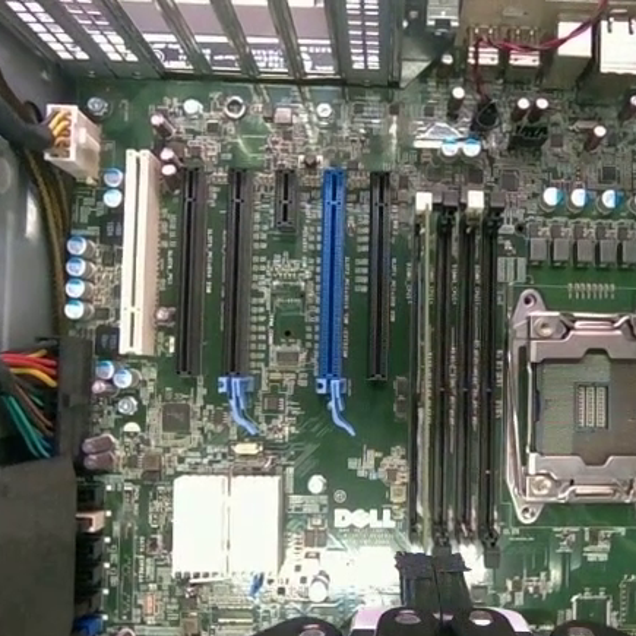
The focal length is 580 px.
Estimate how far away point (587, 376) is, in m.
0.26
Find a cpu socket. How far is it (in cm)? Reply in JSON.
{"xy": [595, 432], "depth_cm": 25.6}
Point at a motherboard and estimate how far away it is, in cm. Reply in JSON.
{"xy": [413, 318], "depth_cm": 25.7}
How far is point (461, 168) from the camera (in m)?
0.26
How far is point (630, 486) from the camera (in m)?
0.25
